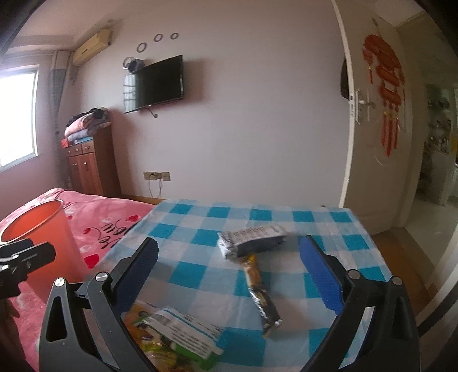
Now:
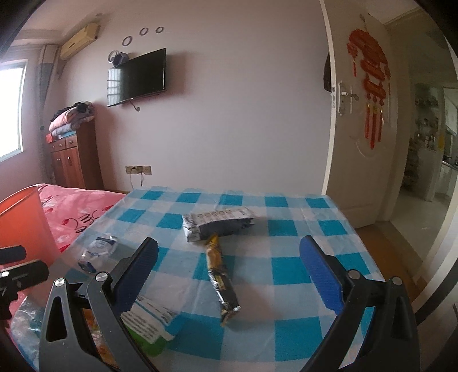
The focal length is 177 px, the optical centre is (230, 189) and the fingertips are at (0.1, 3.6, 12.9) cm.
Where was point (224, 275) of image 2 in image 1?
[264, 292]
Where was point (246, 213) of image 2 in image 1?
[279, 230]
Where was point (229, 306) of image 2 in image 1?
[271, 320]
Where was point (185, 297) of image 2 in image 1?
[228, 313]
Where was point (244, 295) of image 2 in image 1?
[282, 309]
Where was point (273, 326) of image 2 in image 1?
[307, 335]
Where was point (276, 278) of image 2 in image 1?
[308, 292]
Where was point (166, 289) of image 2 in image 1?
[209, 306]
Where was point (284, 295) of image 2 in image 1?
[316, 307]
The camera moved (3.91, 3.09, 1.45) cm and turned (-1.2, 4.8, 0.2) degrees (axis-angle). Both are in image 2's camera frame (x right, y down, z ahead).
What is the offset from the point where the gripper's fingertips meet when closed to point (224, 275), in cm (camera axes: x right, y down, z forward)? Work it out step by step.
In image 1: (264, 292)
Lens distortion: too large to triangulate
Depth ~ 21.5 cm
Right of the camera ~ -0.8 cm
Down from the camera ~ 11.4 cm
Offset = (right, down, depth) - fingertips = (-0.8, 11.4, 21.5) - (0.1, 3.6, 12.9) = (-0.9, 7.8, 8.6) cm
Between the fingers? no
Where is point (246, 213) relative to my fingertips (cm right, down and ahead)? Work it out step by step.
In image 1: (279, 230)
Lens distortion: too large to triangulate
Depth ~ 34.3 cm
Right of the camera = (x - centre x) * depth / focal length = (246 - 230) * 34.3 / 177 = 3.1 cm
Down from the camera = (y - centre y) * depth / focal length = (213 - 189) * 34.3 / 177 = 4.7 cm
Offset = (right, down, depth) - fingertips = (3.1, 4.7, 34.3) - (0.1, 3.6, 12.9) = (3.0, 1.1, 21.4) cm
Between the fingers? no
